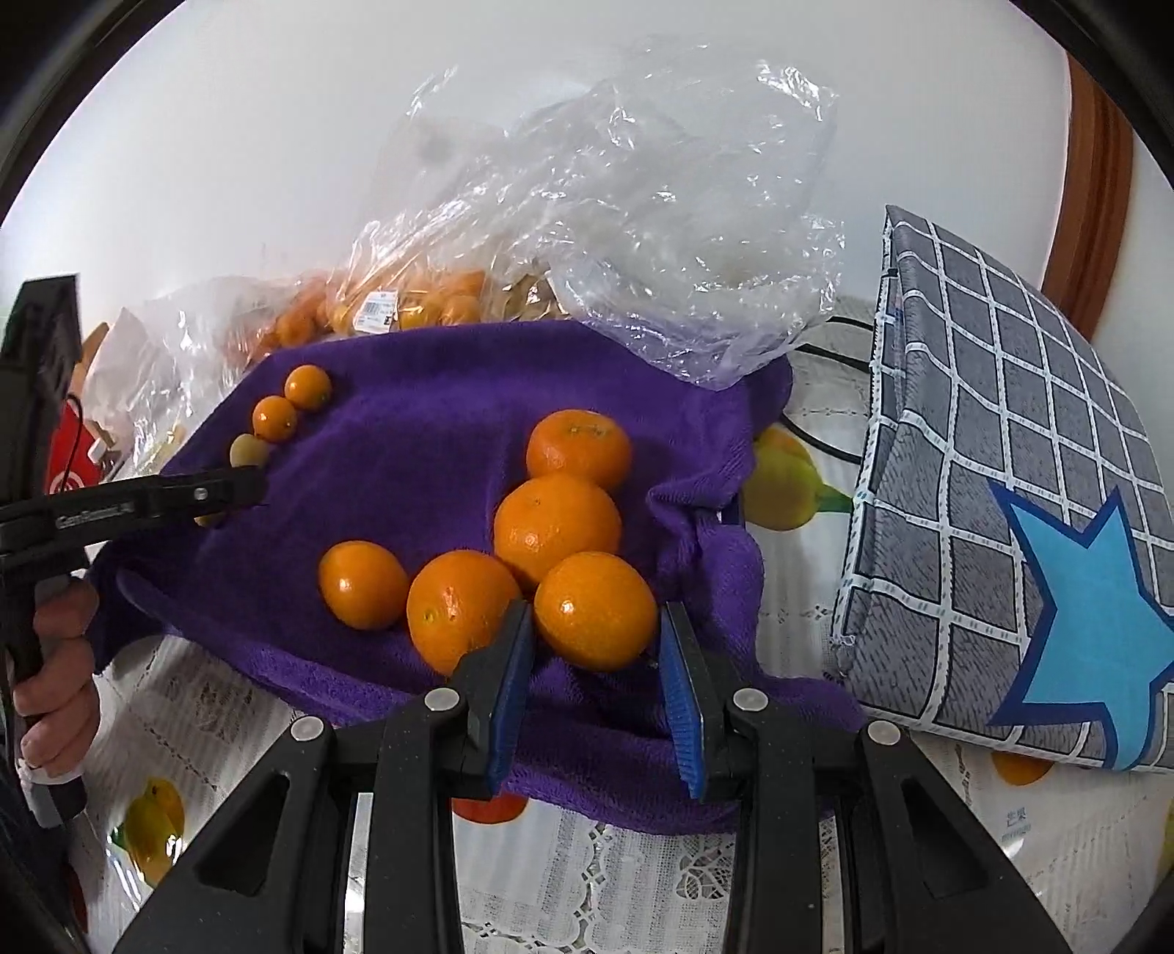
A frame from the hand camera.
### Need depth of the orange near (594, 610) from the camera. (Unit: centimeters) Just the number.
10.8

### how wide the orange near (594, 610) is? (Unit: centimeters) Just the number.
3.0

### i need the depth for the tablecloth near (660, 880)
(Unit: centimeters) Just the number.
9.3

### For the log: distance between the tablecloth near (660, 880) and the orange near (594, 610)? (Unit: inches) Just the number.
3.3

